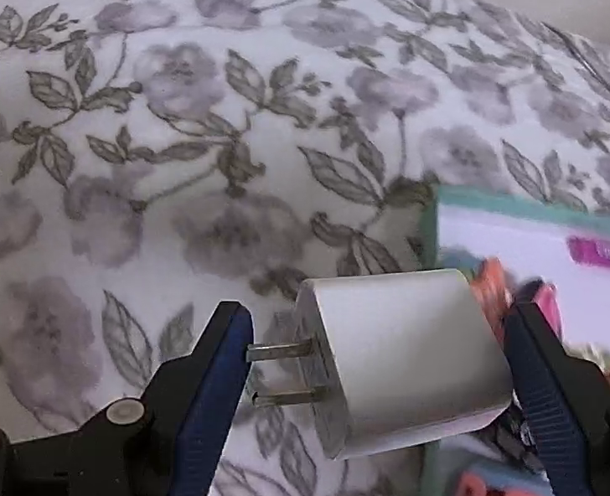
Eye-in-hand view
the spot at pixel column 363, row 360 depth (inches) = 4.2
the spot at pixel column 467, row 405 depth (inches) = 4.3
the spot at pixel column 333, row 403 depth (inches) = 4.4
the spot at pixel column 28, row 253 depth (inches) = 10.6
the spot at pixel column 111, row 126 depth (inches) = 12.4
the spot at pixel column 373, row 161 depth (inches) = 13.1
